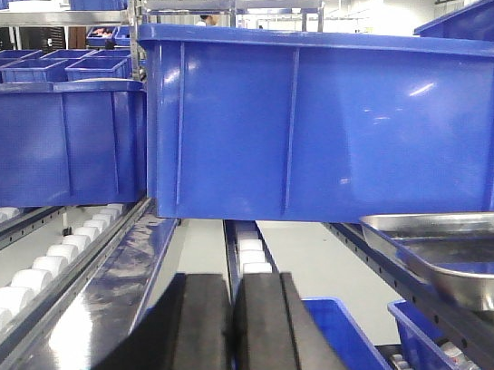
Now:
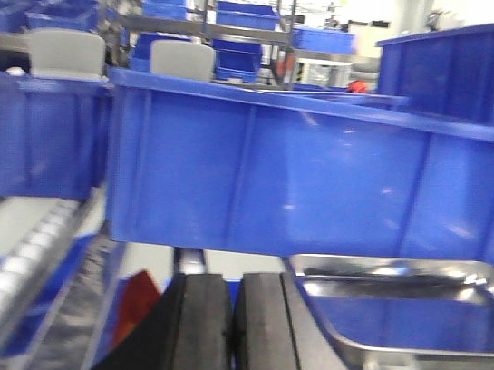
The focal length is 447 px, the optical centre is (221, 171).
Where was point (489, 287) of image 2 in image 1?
out of view
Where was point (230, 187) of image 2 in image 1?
[281, 145]
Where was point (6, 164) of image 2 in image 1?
[47, 170]
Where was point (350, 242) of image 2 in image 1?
[427, 199]
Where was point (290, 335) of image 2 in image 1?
on the gripper
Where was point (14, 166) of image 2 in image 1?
[55, 171]
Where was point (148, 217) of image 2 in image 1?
[194, 187]
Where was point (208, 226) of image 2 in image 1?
[260, 192]
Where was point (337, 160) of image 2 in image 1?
[400, 102]
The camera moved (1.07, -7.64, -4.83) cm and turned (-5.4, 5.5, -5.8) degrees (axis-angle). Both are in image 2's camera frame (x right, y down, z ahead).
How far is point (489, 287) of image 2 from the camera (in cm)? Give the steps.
Match in image 1: out of view, so can't triangulate
Estimated depth ≈ 48.9 cm
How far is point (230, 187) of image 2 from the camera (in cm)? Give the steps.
Match in image 1: (281, 145)
Lens distortion: small
Corrected for the turn = (281, 145) rotated by (5.4, -5.5, 5.8) degrees = (243, 107)
Shift in y = 107 - 187 = -80 px
Pixels from centre = 107 - 171 = -64 px
Depth = (focal length * move down - pixels from centre * move ahead) / shift = (447 * (-7.64) - (-64) * (-4.83)) / (-80) = (-3415.08 - 309.12) / (-80) = -3724.2 / (-80) = 46.6 cm
